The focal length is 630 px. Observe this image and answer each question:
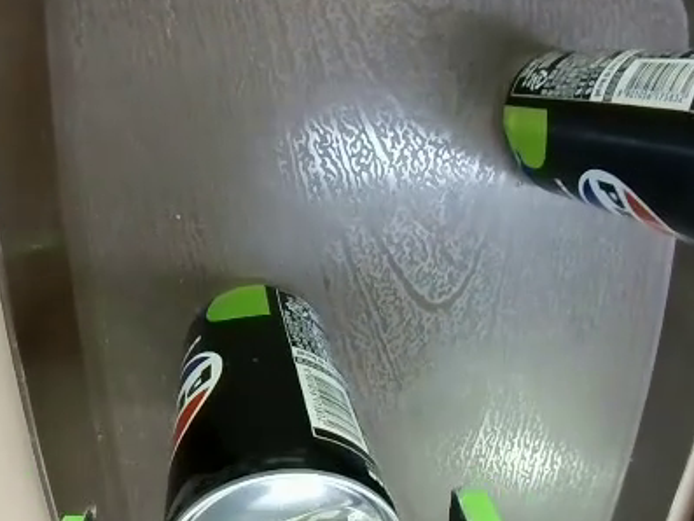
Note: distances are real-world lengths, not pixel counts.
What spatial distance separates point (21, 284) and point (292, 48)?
119 mm

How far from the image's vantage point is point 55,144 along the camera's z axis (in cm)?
19.3

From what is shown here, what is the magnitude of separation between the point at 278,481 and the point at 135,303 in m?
0.12

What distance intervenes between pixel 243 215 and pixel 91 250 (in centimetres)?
5.5

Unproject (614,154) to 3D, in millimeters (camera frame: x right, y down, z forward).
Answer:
(71, -29, 157)

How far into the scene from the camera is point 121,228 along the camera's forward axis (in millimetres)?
207

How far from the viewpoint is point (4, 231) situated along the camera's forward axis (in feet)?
0.59

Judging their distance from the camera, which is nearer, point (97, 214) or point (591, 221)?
point (97, 214)

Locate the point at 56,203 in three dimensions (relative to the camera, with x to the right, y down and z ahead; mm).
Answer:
(-98, -21, 198)

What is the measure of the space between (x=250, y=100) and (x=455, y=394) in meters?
0.14

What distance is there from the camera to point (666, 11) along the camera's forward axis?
225 mm

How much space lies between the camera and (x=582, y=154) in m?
0.17

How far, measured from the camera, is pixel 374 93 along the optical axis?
8.35 inches

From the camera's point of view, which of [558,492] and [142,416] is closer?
[142,416]

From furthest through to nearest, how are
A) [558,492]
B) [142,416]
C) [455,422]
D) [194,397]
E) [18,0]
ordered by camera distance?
[558,492] → [455,422] → [142,416] → [18,0] → [194,397]

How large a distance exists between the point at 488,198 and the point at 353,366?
0.08 meters

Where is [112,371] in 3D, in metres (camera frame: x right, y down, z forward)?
(-0.087, 0.040, 0.221)

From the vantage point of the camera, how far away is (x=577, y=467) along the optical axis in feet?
0.93

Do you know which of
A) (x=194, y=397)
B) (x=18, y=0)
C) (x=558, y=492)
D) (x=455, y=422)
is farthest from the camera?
(x=558, y=492)

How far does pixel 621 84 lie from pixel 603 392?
16.4cm

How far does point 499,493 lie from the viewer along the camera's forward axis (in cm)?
27.6

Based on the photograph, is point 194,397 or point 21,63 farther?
point 21,63

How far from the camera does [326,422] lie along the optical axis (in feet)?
0.44
